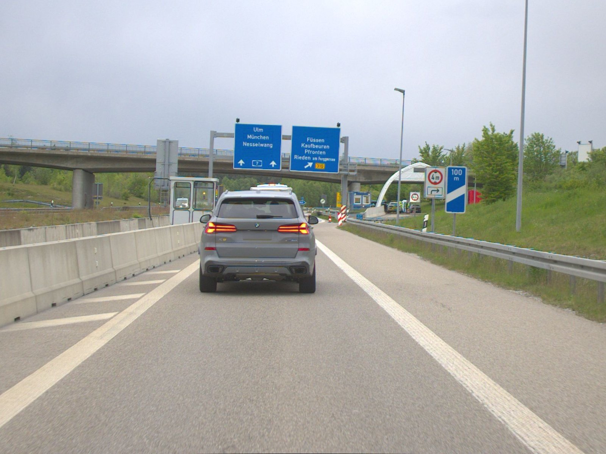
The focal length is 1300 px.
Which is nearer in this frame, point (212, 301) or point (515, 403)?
point (515, 403)

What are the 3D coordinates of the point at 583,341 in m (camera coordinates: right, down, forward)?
(3.20, 1.30, 14.87)

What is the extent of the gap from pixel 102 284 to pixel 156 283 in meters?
2.53

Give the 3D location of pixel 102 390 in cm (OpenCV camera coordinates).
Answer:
(-164, 133, 1062)

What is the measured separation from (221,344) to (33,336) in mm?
2152

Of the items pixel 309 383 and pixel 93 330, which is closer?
pixel 309 383

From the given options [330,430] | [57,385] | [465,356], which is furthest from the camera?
[465,356]

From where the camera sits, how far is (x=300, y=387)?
1087cm

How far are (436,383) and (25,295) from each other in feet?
23.2

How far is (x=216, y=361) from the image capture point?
12674 mm

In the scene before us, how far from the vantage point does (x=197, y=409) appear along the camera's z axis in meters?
9.73

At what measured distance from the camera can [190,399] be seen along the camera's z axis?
1014 centimetres

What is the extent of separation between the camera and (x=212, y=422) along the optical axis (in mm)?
9110

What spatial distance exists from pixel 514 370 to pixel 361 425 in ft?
11.4

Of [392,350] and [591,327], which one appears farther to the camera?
[591,327]

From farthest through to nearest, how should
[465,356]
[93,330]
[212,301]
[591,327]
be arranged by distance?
[212,301] → [591,327] → [93,330] → [465,356]

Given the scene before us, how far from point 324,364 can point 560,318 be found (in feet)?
21.2

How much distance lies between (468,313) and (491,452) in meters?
10.6

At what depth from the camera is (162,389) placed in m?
10.7

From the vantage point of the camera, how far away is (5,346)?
44.5ft

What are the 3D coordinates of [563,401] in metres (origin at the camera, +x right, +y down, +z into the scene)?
(2.06, 1.37, 10.28)

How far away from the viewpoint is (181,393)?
34.3ft

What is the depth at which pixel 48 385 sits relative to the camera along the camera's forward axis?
10801mm
